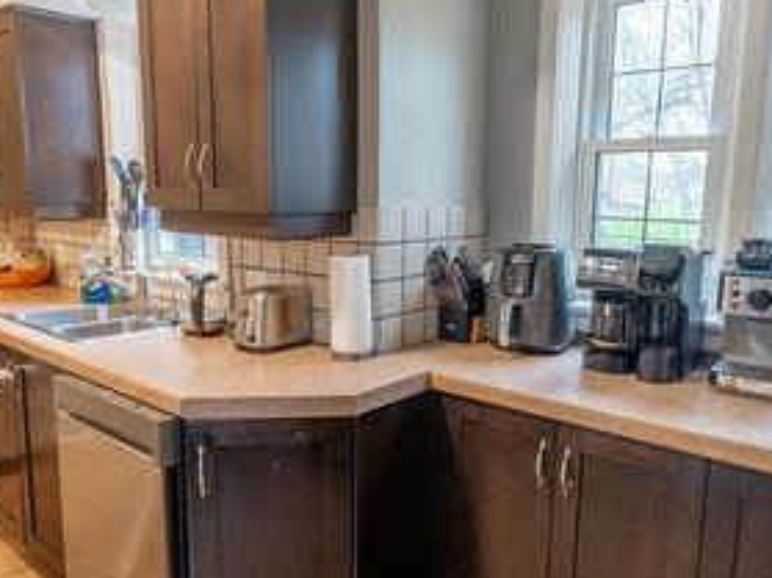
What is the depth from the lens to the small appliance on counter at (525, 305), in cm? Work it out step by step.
Opposite edges: (530, 242), (530, 353)
Actual span across the view ≈ 34.1 cm
Apparent span = 353 − 242 = 111 px
Focal length ≈ 640 px
Depth = focal length × actual span ÷ apparent span = 640 × 34.1 ÷ 111 = 196.6 cm
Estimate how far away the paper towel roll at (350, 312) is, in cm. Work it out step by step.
Opposite edges: (349, 254), (351, 358)
Actual span across the view ≈ 30.9 cm
Apparent span = √((351 − 349)² + (358 − 254)²) = 104 px
Depth = focal length × actual span ÷ apparent span = 640 × 30.9 ÷ 104 = 190.2 cm
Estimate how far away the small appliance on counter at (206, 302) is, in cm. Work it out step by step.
Opposite edges: (204, 269), (204, 336)
Actual span across the view ≈ 23.3 cm
Apparent span = 336 − 269 = 67 px
Depth = focal length × actual span ÷ apparent span = 640 × 23.3 ÷ 67 = 222.6 cm
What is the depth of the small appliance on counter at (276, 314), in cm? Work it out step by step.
Opposite edges: (231, 318), (313, 318)
Actual span across the view ≈ 25.9 cm
Apparent span = 313 − 231 = 82 px
Depth = focal length × actual span ÷ apparent span = 640 × 25.9 ÷ 82 = 202.1 cm
